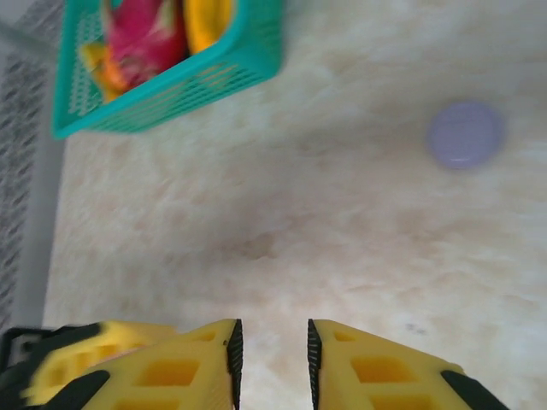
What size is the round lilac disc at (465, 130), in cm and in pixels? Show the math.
True size ≈ 4.7 cm
Edges: (465, 102), (465, 167)
Size in pixels = 167 - 102 = 65 px
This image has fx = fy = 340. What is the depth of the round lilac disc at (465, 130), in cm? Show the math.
Depth = focal length * true size / size in pixels = 340 * 4.7 / 65 = 24.6 cm
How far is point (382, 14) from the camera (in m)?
0.30
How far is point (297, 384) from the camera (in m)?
0.30
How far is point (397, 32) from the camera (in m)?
0.29
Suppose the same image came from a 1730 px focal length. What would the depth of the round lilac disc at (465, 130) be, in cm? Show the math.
Depth = focal length * true size / size in pixels = 1730 * 4.7 / 65 = 125.1 cm
